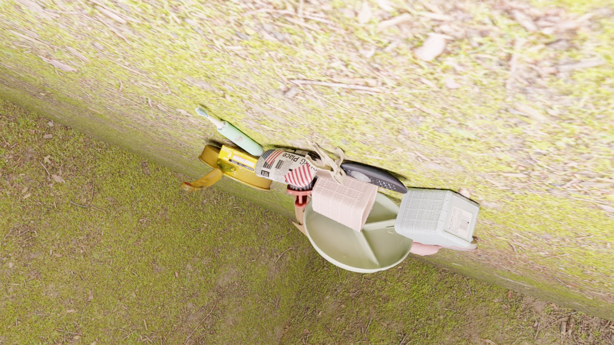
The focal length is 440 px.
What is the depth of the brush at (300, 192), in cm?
93.4
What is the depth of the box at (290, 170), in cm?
85.0
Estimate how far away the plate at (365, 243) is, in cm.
90.9
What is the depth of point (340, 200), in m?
0.832
